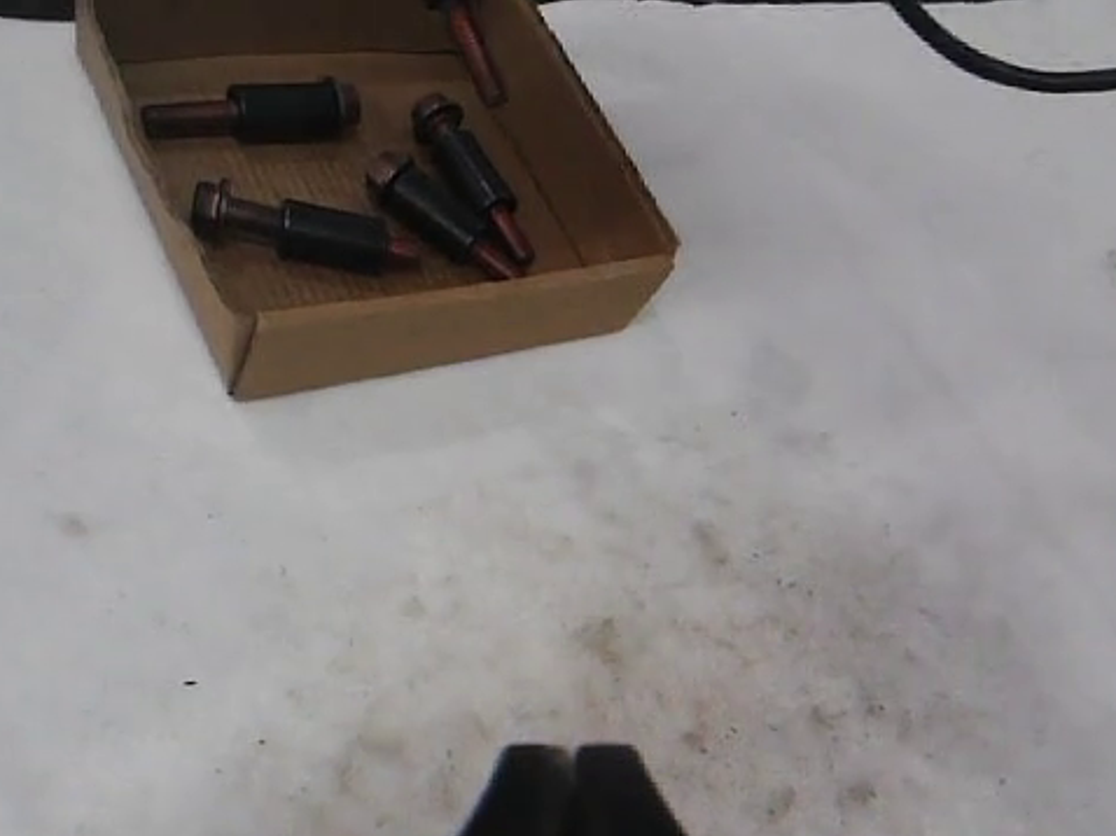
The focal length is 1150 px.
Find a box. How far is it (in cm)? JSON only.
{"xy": [451, 323], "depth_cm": 35.9}
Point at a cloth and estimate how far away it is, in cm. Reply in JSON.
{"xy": [916, 584], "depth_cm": 41.1}
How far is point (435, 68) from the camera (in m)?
0.46
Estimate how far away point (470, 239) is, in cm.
40.0
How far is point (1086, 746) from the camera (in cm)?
40.1
